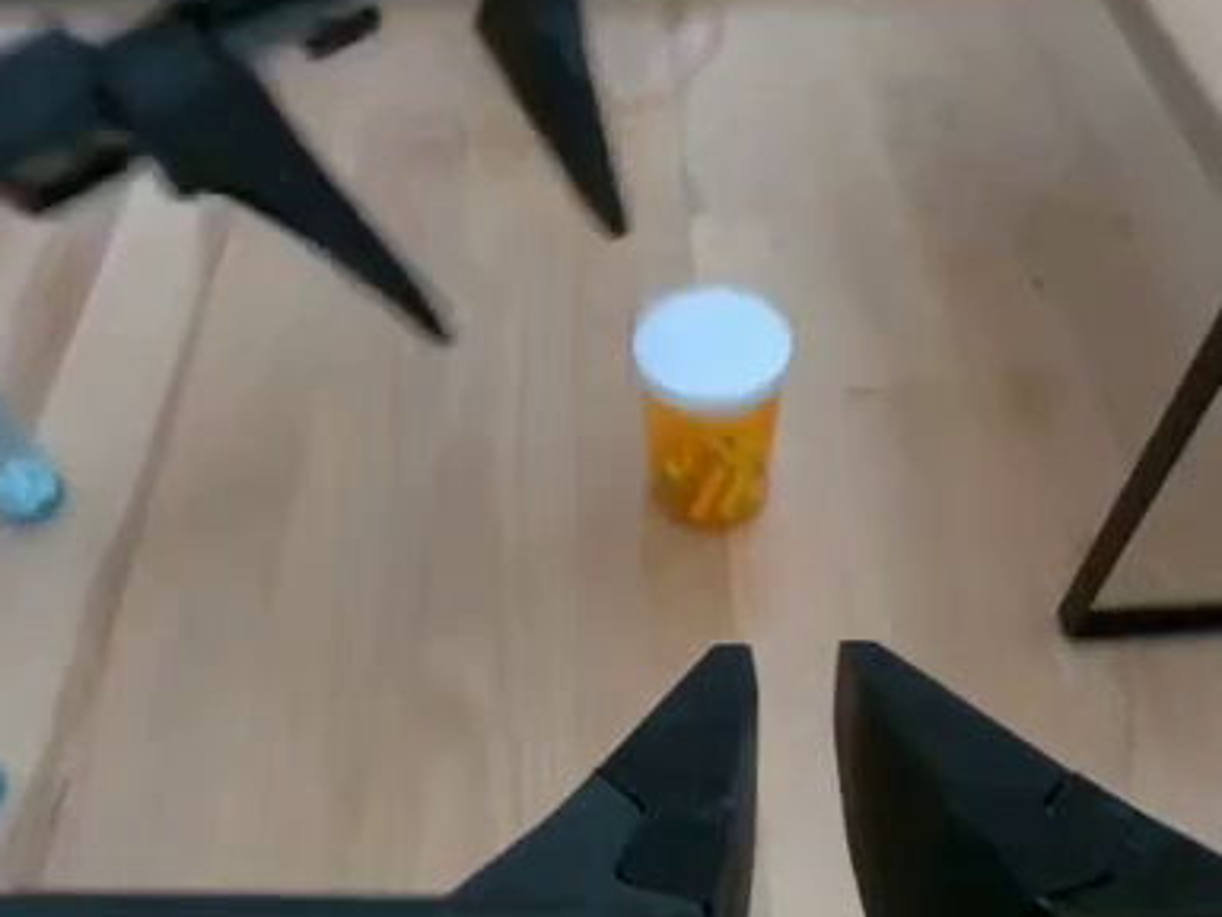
**Question:** open gripper how much for the white cap located at (711, 342)? Tell me briefly.
**Answer:** The white cap located at (711, 342): about 43 mm.

**Question:** What's the distance from my viewpoint to the white cap located at (711, 342)? Tell me briefly.
**Answer:** Roughly 290 mm from the viewpoint.

